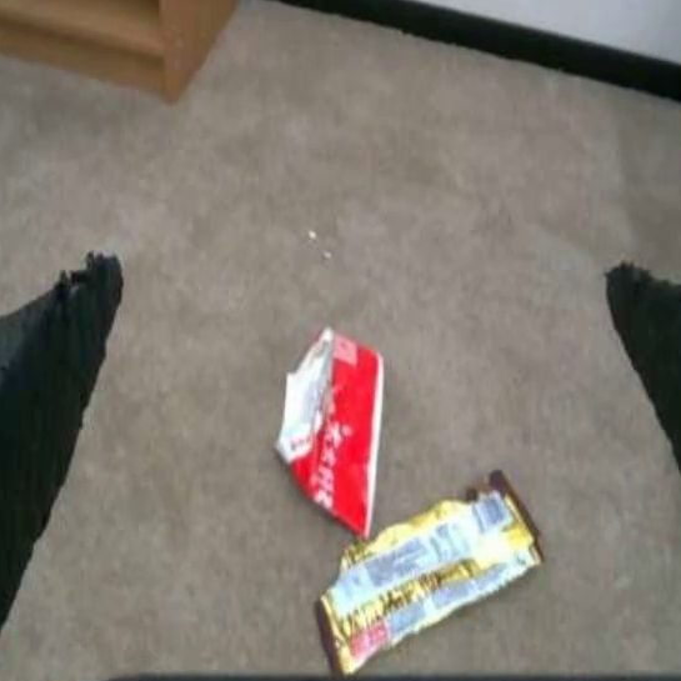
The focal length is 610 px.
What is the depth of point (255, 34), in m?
1.066
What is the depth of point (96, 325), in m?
0.116
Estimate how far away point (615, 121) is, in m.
1.004
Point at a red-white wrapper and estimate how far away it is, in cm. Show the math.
Position in the image: (333, 429)
Endpoints: (282, 426), (379, 436)
Apparent span = sqrt((379 - 282)**2 + (436 - 426)**2) = 98 px
Actual span ~ 9.4 cm
Distance from the camera = focal length * actual span / apparent span = 610 * 9.4 / 98 = 58.5 cm
